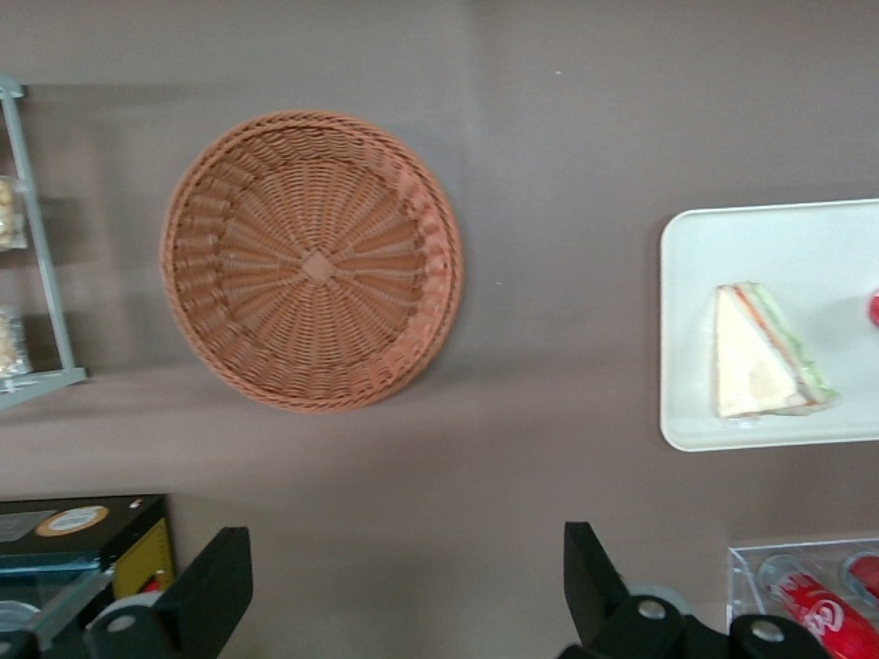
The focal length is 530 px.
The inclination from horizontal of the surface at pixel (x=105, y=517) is 90°.
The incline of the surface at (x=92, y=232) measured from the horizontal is 0°.
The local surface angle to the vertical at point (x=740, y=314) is 84°.
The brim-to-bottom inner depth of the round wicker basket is 46 mm.
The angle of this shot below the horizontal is 82°.
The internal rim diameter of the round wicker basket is 277 mm.
